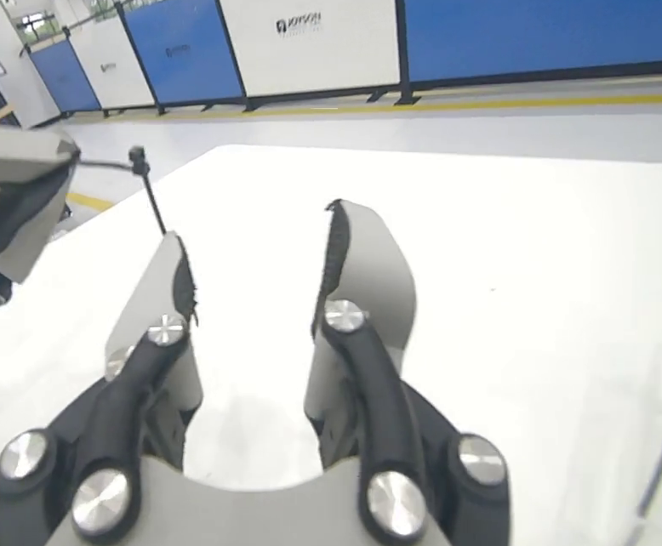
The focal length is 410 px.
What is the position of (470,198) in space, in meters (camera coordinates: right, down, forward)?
(0.138, -0.078, 0.413)

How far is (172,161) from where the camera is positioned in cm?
250.4

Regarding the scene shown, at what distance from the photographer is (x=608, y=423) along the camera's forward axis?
23.6 centimetres

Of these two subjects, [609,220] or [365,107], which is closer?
[609,220]

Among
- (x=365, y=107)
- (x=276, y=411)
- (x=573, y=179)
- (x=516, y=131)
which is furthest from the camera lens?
(x=365, y=107)

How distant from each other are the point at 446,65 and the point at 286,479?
2.569m

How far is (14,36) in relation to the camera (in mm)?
3582

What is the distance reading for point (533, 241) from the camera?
0.351 meters

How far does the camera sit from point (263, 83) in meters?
2.929

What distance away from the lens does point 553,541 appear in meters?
0.198

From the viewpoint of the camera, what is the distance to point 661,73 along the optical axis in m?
1.919

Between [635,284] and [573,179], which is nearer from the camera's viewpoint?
[635,284]

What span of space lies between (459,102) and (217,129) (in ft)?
5.496

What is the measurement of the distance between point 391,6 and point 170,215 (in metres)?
2.320

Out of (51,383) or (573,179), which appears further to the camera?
(573,179)

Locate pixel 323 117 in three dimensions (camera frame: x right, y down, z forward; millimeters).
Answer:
(-44, -1043, 2512)

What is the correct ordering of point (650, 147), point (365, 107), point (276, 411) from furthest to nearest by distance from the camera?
1. point (365, 107)
2. point (650, 147)
3. point (276, 411)

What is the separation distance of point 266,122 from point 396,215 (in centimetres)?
254.6

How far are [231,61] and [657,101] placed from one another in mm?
2578

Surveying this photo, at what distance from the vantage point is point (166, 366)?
0.077 metres

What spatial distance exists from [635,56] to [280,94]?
2065 mm

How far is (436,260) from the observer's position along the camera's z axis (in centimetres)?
35.4

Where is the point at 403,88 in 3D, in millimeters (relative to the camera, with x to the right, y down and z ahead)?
(461, -1197, 2485)
